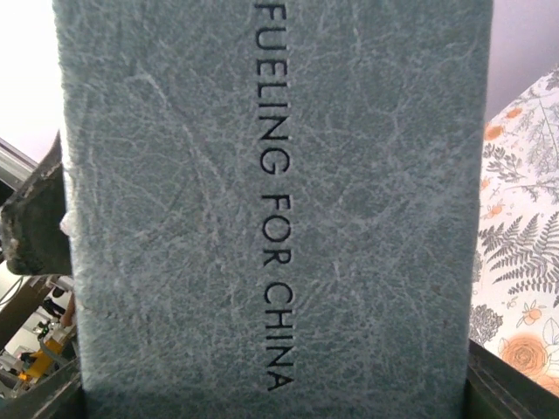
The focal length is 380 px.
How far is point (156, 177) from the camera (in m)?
0.064
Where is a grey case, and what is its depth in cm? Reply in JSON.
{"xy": [272, 141], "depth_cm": 6.4}
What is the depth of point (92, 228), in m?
0.065
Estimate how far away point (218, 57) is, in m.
0.062
